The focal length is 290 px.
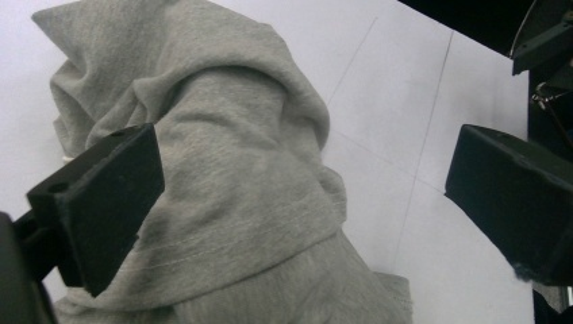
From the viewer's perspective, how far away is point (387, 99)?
0.278 meters

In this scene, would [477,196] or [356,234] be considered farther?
[356,234]

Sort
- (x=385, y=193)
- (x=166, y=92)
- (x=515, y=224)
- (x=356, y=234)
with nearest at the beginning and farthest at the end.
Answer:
1. (x=515, y=224)
2. (x=166, y=92)
3. (x=356, y=234)
4. (x=385, y=193)

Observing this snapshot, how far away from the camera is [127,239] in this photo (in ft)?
0.239

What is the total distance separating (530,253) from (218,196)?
0.307ft

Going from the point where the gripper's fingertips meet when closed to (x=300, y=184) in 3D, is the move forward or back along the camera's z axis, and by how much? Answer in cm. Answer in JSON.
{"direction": "forward", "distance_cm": 3.5}

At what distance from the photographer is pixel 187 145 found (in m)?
0.119

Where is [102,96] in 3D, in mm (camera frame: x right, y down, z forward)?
(-95, -34, 150)

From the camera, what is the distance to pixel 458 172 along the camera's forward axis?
0.089 m

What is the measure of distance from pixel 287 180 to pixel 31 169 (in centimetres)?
15.2

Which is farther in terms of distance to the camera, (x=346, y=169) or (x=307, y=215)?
(x=346, y=169)

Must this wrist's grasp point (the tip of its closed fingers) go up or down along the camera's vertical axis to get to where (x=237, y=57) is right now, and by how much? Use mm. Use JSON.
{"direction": "up", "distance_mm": 44}

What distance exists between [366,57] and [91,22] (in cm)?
24.2

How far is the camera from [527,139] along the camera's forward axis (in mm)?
304

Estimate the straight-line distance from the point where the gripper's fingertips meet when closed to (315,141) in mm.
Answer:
79

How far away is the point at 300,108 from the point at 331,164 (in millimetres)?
71

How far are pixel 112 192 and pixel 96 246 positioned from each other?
0.47 inches

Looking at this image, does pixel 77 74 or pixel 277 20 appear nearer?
pixel 77 74

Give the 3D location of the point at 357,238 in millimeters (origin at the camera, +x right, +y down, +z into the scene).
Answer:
(49, 52, 201)

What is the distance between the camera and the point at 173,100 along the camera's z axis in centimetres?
13.4

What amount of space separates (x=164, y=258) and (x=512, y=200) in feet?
0.345

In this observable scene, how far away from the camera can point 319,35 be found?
29.9 centimetres

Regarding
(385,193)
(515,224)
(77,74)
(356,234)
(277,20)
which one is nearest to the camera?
(515,224)

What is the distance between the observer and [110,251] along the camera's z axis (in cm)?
6.7

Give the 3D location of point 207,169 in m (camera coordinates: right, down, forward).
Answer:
(-0.031, 0.003, 0.115)

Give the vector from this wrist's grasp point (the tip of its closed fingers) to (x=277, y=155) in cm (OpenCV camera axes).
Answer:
(-0.9, 0.1, 3.9)

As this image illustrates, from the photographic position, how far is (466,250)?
0.220 metres
